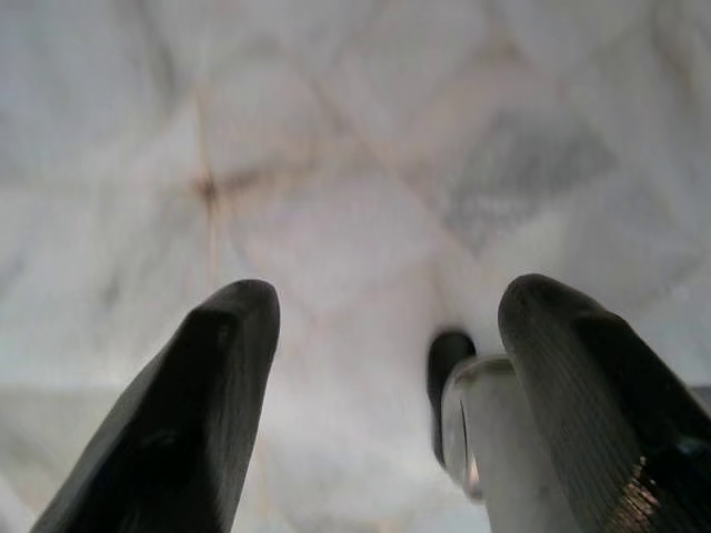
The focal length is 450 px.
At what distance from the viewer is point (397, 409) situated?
0.652m

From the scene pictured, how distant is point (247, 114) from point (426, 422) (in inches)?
20.81

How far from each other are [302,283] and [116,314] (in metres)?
0.294

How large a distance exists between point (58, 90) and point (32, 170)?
163 millimetres

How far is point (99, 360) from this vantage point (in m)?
0.687

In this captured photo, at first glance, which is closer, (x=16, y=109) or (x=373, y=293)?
(x=373, y=293)

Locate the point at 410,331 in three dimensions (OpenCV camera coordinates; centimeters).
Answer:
(7.2, 8.9, 65.3)

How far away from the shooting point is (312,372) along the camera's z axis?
0.662m

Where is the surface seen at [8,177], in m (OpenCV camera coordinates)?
(-0.626, -0.166, 0.792)

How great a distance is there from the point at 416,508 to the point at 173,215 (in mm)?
563

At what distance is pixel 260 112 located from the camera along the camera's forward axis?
26.78 inches

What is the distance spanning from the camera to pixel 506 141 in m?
0.654

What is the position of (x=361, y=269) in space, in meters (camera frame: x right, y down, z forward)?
(0.001, 0.000, 0.662)

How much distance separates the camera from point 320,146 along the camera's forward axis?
26.42 inches

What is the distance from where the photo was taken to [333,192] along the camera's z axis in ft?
2.191

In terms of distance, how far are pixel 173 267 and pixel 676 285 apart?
0.734 meters

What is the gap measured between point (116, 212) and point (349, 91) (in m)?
0.410

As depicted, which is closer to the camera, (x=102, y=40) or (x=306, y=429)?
(x=306, y=429)

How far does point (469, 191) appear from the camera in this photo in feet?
2.144

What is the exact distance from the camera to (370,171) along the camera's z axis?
66.5cm

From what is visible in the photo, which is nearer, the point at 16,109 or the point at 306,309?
the point at 306,309
